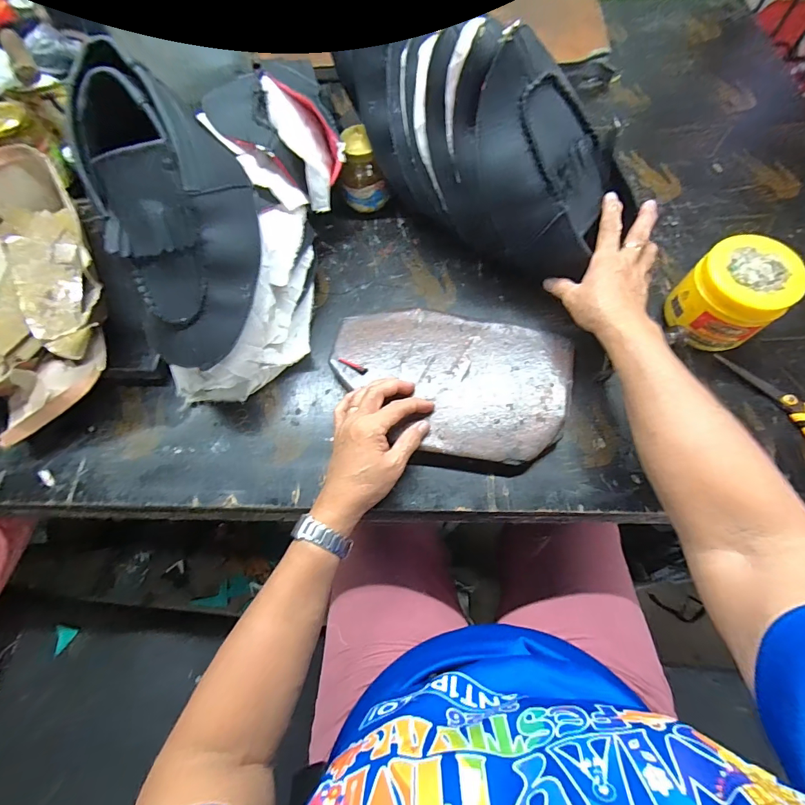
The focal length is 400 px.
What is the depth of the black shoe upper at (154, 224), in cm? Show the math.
Edges: (84, 44), (232, 349)
True size ≈ 31.7 cm
Size in the image = √((232 - 84)² + (349 - 44)²) = 339 px
Depth = focal length · true size / size in the image = 400 · 31.7 / 339 = 37.4 cm
